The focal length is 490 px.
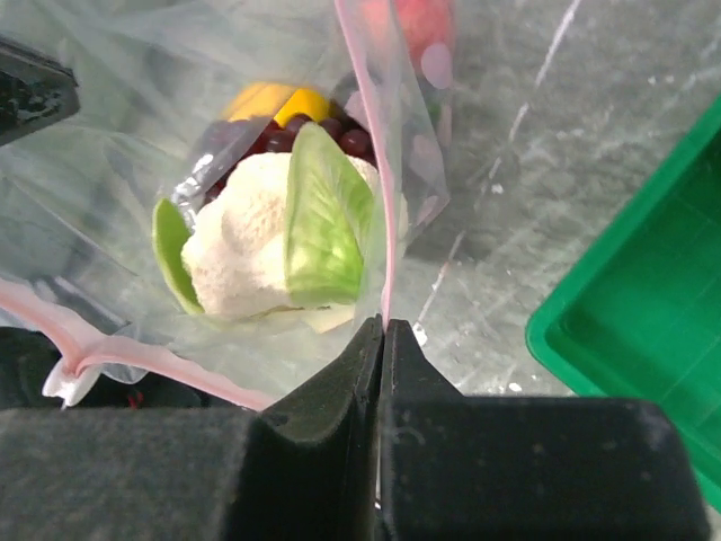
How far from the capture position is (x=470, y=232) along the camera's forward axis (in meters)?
0.354

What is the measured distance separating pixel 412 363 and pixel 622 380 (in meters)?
0.267

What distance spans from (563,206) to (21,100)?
29.7 centimetres

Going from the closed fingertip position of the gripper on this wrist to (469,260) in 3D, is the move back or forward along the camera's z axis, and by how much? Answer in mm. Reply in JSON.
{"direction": "forward", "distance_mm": 205}

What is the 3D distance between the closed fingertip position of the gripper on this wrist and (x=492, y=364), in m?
0.222

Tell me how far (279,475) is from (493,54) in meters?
0.366

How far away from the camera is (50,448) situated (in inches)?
1.34

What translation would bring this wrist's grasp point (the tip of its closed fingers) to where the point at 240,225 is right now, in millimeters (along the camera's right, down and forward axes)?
(-57, -36, 55)

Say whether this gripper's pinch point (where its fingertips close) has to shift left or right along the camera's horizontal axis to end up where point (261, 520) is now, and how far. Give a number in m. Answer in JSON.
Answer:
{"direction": "left", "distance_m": 0.016}

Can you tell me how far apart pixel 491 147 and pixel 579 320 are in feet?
0.451

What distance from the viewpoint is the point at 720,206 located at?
0.933ft

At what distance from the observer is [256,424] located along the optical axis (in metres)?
0.035

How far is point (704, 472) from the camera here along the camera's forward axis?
9.82 inches

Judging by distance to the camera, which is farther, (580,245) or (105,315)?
(105,315)

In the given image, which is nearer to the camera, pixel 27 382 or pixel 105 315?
pixel 27 382

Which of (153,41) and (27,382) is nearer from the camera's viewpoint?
(27,382)

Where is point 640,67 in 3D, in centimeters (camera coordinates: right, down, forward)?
(18.6, -13.6, 30.6)

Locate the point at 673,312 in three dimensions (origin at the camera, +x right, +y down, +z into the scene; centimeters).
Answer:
(20.2, 2.7, 29.6)

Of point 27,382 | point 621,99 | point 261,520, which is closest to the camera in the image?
point 261,520

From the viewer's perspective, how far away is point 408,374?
96 millimetres

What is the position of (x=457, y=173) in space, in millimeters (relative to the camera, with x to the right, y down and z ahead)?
(73, -72, 357)

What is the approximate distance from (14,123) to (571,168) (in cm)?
30.3

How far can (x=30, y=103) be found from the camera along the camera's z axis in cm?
14.5

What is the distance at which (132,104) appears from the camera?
1.583ft

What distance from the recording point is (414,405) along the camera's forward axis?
34 millimetres

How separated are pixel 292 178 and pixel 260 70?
0.956 ft

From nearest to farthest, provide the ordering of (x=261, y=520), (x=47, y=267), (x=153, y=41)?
(x=261, y=520) < (x=153, y=41) < (x=47, y=267)
